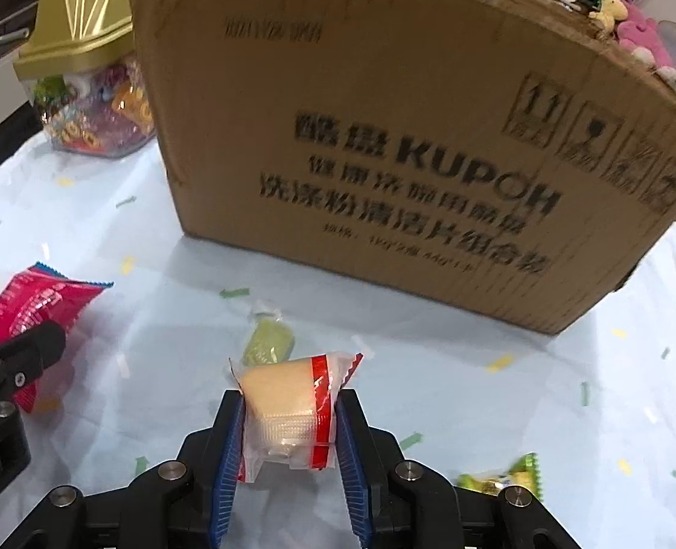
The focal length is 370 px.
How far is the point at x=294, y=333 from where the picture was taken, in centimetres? 18 cm.
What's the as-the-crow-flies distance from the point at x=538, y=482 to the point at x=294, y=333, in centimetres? 14 cm.
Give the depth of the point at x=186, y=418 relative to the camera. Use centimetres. 15 cm.
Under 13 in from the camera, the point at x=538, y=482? Yes.
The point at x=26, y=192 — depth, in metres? 0.22 m.
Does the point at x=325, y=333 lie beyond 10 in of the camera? No.
